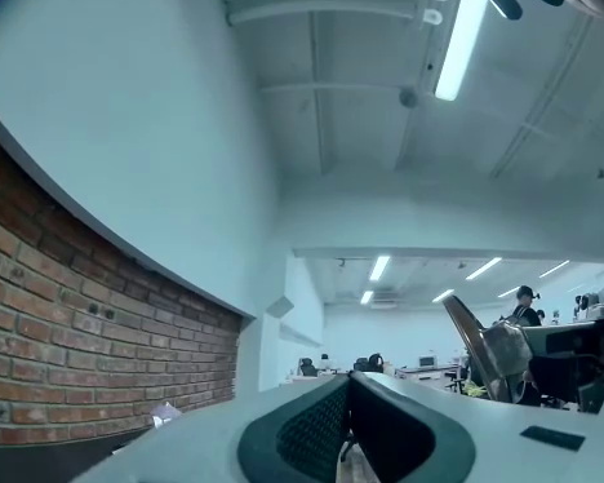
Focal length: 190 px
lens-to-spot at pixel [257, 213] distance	1.7 m
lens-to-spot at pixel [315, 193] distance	2.3 m
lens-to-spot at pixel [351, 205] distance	2.1 m
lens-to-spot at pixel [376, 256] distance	2.0 m
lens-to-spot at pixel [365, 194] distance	2.2 m
